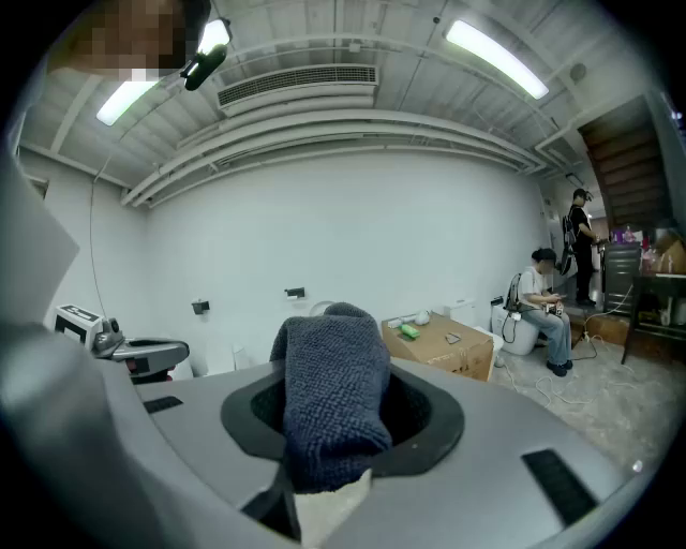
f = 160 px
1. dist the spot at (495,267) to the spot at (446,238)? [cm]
87.6 cm.
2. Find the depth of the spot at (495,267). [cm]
162.7 cm.
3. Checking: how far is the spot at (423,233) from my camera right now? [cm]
155.7 cm.
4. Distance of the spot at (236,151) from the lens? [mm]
1097 mm.
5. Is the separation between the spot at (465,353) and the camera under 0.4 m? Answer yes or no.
No.
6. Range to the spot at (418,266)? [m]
1.562 m.
